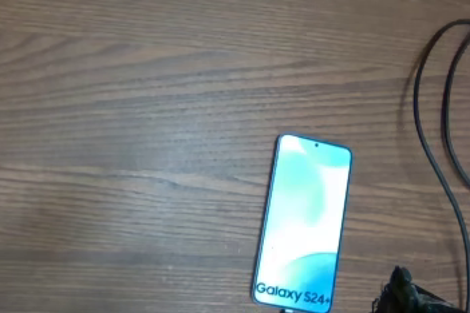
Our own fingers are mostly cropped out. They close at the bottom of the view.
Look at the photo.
<question>How far off are the gripper fingertips from the phone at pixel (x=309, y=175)?
Options: 22.1 cm | 51.5 cm | 14.5 cm | 33.7 cm</question>
<answer>33.7 cm</answer>
